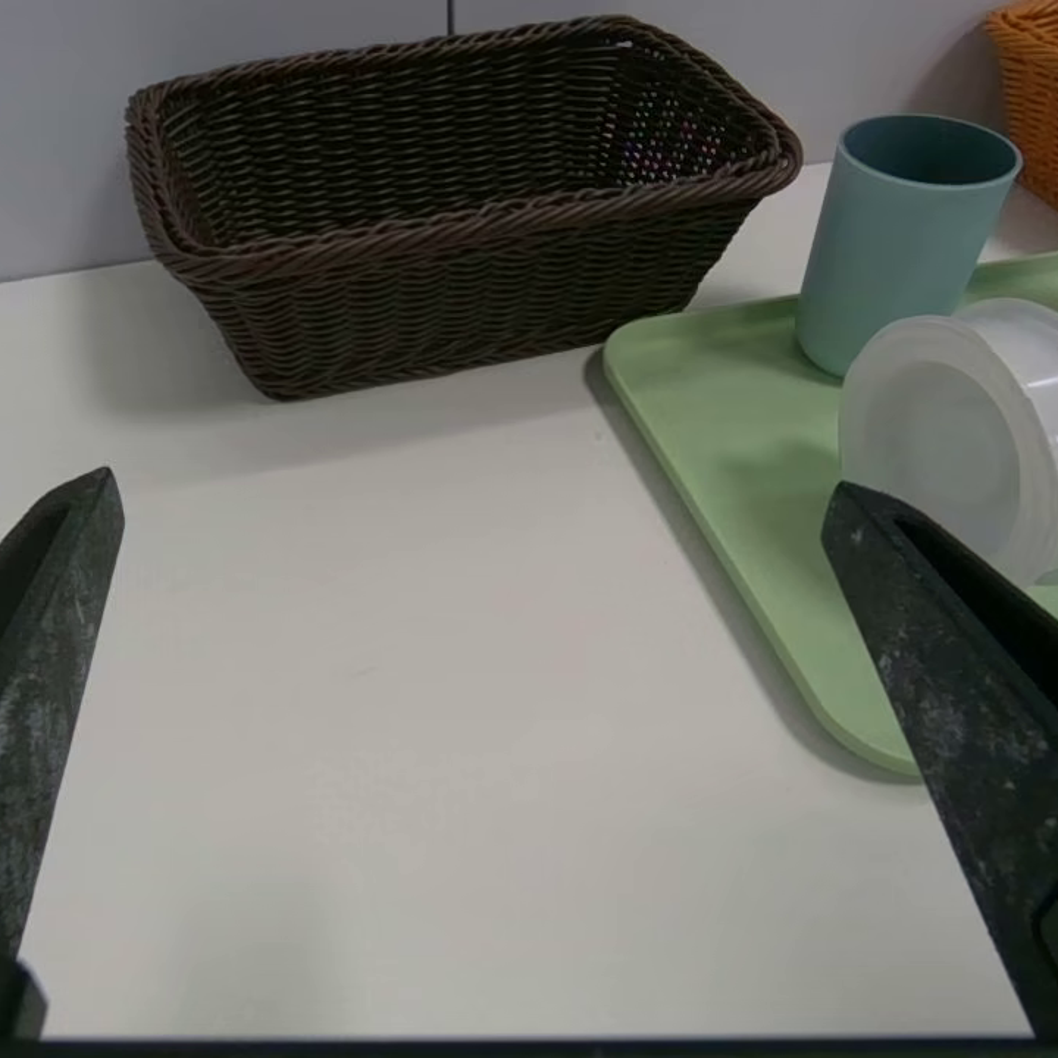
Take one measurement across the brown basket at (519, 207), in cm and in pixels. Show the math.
Physical size ≈ 28.8 cm
Opposite edges: (154, 251), (797, 140)
Size in pixels = √((797 − 154)² + (251 − 140)²) = 653 px
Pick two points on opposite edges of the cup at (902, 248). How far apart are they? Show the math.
Physical size ≈ 6.8 cm
Opposite edges: (821, 214), (969, 277)
Size in pixels = √((969 − 821)² + (277 − 214)²) = 161 px
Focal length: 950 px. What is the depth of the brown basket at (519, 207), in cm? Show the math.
Depth = focal length × physical size ÷ size in pixels = 950 × 28.8 ÷ 653 = 41.9 cm
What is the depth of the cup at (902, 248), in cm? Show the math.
Depth = focal length × physical size ÷ size in pixels = 950 × 6.8 ÷ 161 = 40.1 cm
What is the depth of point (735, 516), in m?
0.394
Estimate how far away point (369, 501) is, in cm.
41.8
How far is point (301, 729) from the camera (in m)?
0.337
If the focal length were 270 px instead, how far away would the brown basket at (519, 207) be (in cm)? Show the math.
Depth = focal length × physical size ÷ size in pixels = 270 × 28.8 ÷ 653 = 11.9 cm
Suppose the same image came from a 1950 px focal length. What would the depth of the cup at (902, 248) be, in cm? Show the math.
Depth = focal length × physical size ÷ size in pixels = 1950 × 6.8 ÷ 161 = 82.4 cm
